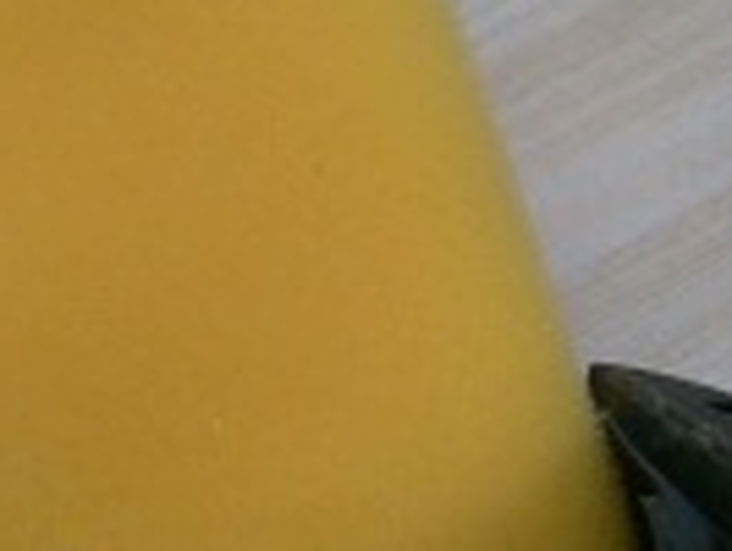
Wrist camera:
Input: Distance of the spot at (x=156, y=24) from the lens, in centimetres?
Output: 9.2
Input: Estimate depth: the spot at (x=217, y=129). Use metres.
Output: 0.092
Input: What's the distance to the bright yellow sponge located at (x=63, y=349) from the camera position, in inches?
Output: 3.4
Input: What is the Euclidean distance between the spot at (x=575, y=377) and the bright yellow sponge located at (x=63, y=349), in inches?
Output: 1.6
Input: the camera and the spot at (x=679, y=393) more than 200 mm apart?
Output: no
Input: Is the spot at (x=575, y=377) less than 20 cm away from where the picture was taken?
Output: yes
